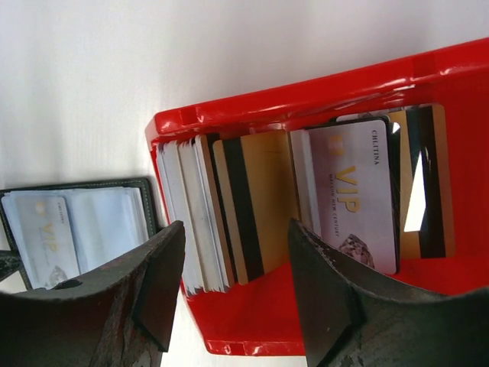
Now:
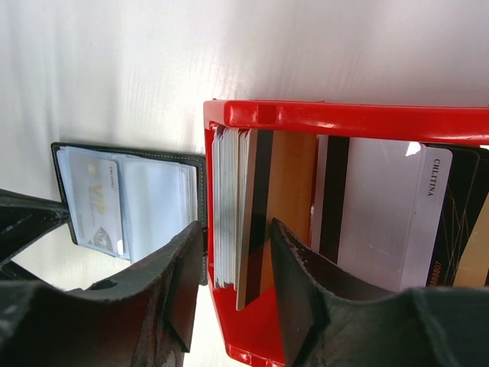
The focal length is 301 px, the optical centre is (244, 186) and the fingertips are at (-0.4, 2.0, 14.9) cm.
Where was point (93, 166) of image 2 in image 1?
[41, 205]
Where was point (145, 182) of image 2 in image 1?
[94, 211]
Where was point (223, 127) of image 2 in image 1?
[162, 142]
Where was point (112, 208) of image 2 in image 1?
[65, 243]
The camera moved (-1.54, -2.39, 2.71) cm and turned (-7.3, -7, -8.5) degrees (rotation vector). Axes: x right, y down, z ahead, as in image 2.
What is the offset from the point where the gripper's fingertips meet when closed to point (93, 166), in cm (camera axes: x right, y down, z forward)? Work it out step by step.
Same point in image 1: (41, 205)
Lens distortion: small
Without the rotation = (41, 205) rotated by (7.3, 7, 8.5) degrees = (92, 141)
Parallax in y = 141 - 166 = -25 px
Pixels from centre = 141 - 186 = -45 px
Depth = (focal length × move down - pixels from centre × move ahead) / parallax = (301 × (-2.39) - (-45) × 2.71) / (-25) = (-719.39 - (-121.95)) / (-25) = -597.44 / (-25) = 23.9 cm
Right of the camera = (x - centre x) × depth / focal length = (93 - 244) × 23.9 / 301 = -12.0 cm
Down from the camera = (y - centre y) × depth / focal length = (166 - 186) × 23.9 / 301 = -1.6 cm
Offset = (right, down, depth) - fingertips = (-12.0, -1.6, 23.9) - (-0.4, 2.0, 14.9) = (-11.6, -3.6, 9.0) cm
Between the fingers? no
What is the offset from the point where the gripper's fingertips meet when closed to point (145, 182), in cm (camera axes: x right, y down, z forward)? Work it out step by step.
Same point in image 1: (94, 211)
Lens distortion: small
Without the rotation = (94, 211) rotated by (7.3, 7, 8.5) degrees = (138, 154)
Parallax in y = 154 - 182 = -28 px
Pixels from centre = 154 - 186 = -32 px
Depth = (focal length × move down - pixels from centre × move ahead) / parallax = (301 × (-2.39) - (-32) × 2.71) / (-28) = (-719.39 - (-86.72)) / (-28) = -632.67 / (-28) = 22.6 cm
Right of the camera = (x - centre x) × depth / focal length = (145 - 244) × 22.6 / 301 = -7.4 cm
Down from the camera = (y - centre y) × depth / focal length = (182 - 186) × 22.6 / 301 = -0.3 cm
Offset = (right, down, depth) - fingertips = (-7.4, -0.3, 22.6) - (-0.4, 2.0, 14.9) = (-7.0, -2.3, 7.7) cm
Between the fingers? no
